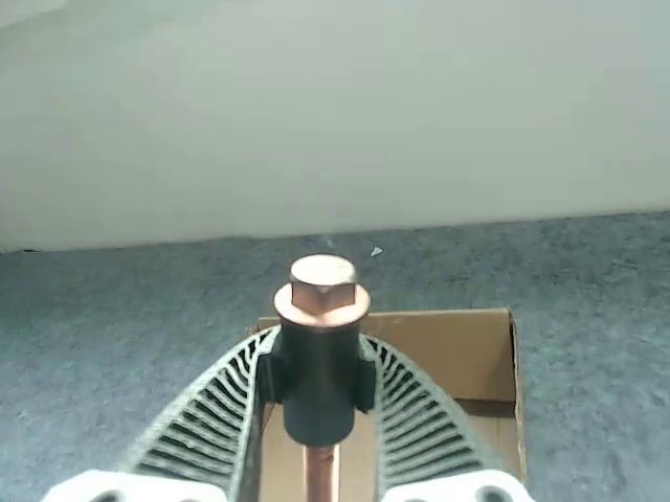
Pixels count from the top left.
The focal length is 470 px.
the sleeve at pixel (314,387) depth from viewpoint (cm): 11.3
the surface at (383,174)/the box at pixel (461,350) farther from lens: surface at (383,174)
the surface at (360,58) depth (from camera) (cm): 34.5
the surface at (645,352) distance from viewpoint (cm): 26.1
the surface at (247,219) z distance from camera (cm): 47.5
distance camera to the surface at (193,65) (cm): 38.7
